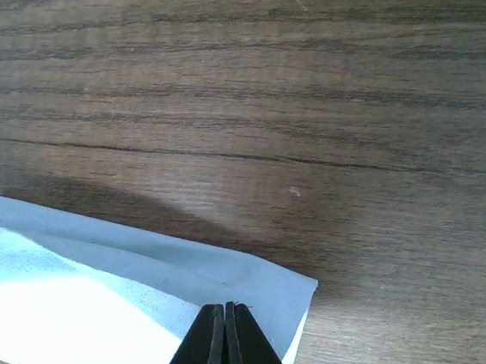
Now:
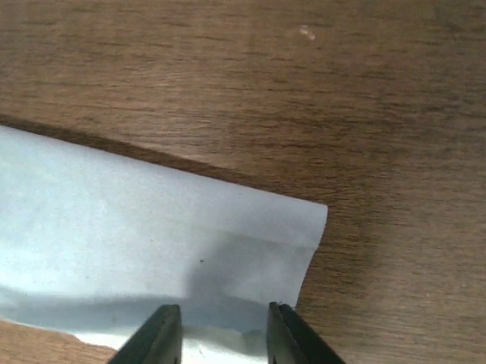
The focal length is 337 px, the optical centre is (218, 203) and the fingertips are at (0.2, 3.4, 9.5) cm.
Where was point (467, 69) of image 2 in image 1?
[405, 220]
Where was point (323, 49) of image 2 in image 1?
[306, 202]
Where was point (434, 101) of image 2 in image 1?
[385, 240]
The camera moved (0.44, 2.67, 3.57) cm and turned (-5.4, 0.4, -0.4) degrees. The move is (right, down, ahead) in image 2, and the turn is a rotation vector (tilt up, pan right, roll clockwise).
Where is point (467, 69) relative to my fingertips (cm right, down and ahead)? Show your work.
Same point in image 1: (405, 220)
Lens distortion: small
Corrected for the turn = (405, 220) rotated by (5.4, -0.4, 0.4) degrees = (402, 190)
Parallax in y = 190 − 69 = 121 px
Pixels from centre = 190 − 203 = -13 px
Depth = (focal length × move down − pixels from centre × move ahead) ÷ parallax = (337 × 2.67 − (-13) × 3.57) ÷ 121 = (899.79 − (-46.41)) ÷ 121 = 946.2 ÷ 121 = 7.8 cm
Right of the camera ≈ 5.9 cm
Down from the camera ≈ -3.2 cm
From the fingertips = (right, down, depth) − fingertips = (5.9, -3.2, 7.8) − (0.2, 3.4, 9.5) = (5.7, -6.6, -1.7) cm
Would closing now pinch that exact spot? no
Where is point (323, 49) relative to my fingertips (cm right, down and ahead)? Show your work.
Same point in image 1: (306, 202)
Lens distortion: small
Corrected for the turn = (306, 202) rotated by (5.4, -0.4, 0.4) degrees = (304, 171)
Parallax in y = 171 − 49 = 122 px
Pixels from centre = 171 − 203 = -32 px
Depth = (focal length × move down − pixels from centre × move ahead) ÷ parallax = (337 × 2.67 − (-32) × 3.57) ÷ 122 = (899.79 − (-114.24)) ÷ 122 = 1014.03 ÷ 122 = 8.3 cm
Right of the camera = (x − centre x) × depth ÷ focal length = (323 − 218) × 8.3 ÷ 337 = 2.6 cm
Down from the camera = (y − centre y) × depth ÷ focal length = (49 − 203) × 8.3 ÷ 337 = -3.8 cm
From the fingertips = (right, down, depth) − fingertips = (2.6, -3.8, 8.3) − (0.2, 3.4, 9.5) = (2.4, -7.2, -1.2) cm
Would closing now pinch that exact spot? no
